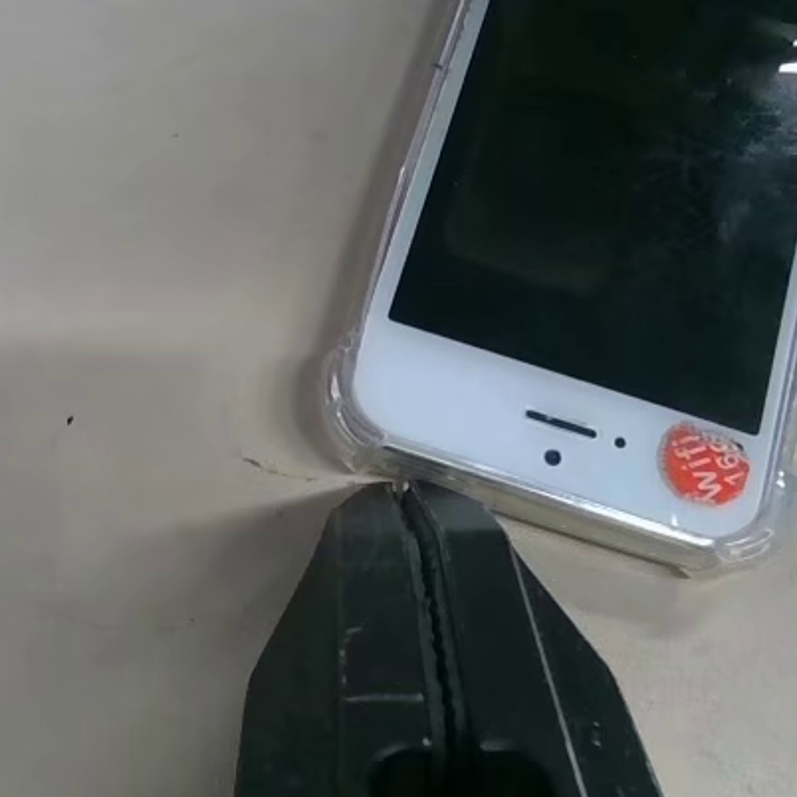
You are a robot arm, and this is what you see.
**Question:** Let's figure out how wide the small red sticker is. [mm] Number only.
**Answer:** 12

